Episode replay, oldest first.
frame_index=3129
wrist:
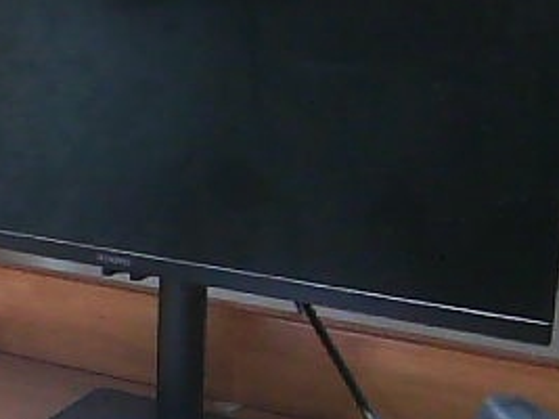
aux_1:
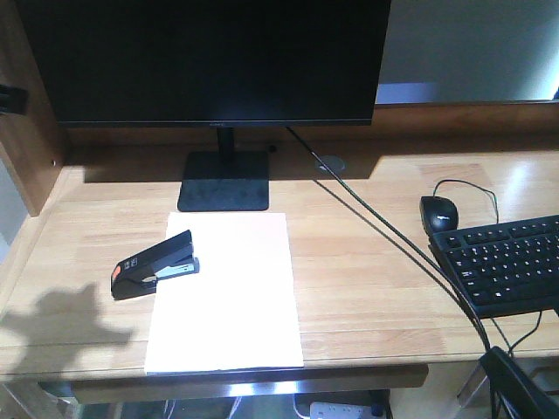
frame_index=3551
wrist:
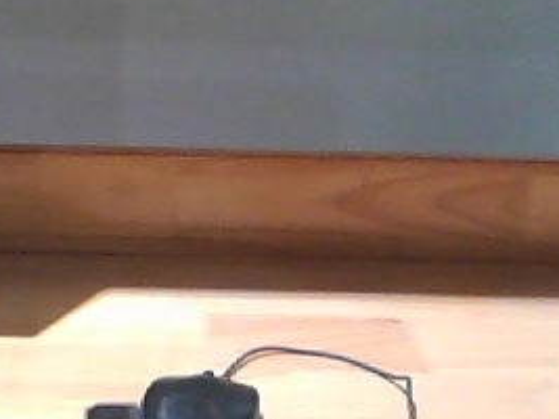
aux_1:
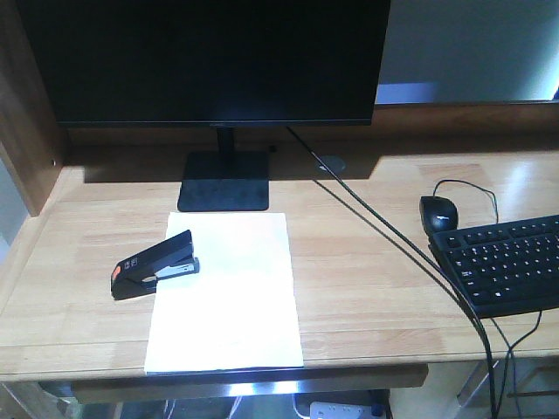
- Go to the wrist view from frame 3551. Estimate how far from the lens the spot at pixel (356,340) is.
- roughly 26 inches
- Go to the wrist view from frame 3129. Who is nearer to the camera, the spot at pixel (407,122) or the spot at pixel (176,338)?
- the spot at pixel (407,122)
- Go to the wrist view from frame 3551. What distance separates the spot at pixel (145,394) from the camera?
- roughly 22 inches
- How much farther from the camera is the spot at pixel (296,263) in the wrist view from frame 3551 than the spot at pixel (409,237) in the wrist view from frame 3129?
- 7 inches
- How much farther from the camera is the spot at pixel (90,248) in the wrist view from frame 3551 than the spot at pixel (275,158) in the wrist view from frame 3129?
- 5 inches
